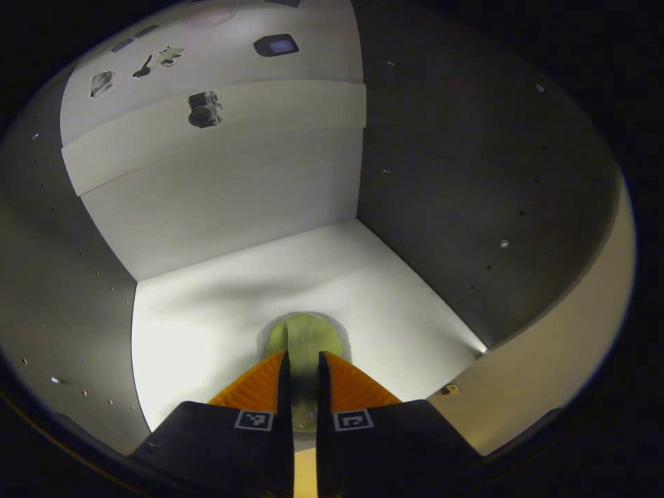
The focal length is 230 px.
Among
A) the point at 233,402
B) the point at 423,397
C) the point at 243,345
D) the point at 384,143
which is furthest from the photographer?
the point at 384,143

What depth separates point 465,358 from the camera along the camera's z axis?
0.556 ft

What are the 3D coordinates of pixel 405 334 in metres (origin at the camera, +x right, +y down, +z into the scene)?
(0.075, 0.094, 0.196)

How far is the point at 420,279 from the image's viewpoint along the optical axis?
0.821 feet

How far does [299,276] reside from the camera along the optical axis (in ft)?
0.82

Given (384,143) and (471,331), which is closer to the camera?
(471,331)

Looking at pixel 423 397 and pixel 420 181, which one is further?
pixel 420 181

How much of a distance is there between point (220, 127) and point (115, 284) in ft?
0.79

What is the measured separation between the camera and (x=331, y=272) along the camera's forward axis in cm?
25.9

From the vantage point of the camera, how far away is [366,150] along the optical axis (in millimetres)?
270

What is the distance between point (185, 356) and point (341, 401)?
6.84 inches

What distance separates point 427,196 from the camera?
0.21m

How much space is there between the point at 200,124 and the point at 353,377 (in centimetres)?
26.8

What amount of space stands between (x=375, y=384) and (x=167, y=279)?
0.28m

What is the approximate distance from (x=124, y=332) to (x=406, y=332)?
0.31 metres

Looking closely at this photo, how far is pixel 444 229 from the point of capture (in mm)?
207

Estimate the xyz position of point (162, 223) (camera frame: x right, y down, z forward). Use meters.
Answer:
(-0.195, -0.035, 0.200)

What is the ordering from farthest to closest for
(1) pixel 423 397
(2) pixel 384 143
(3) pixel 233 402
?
(2) pixel 384 143
(1) pixel 423 397
(3) pixel 233 402

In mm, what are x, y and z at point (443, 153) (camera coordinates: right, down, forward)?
(109, -100, 172)

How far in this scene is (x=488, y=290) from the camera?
16.9cm

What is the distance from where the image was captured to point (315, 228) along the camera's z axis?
327 millimetres

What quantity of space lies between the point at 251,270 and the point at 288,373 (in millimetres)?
176

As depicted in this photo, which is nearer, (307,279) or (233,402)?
(233,402)
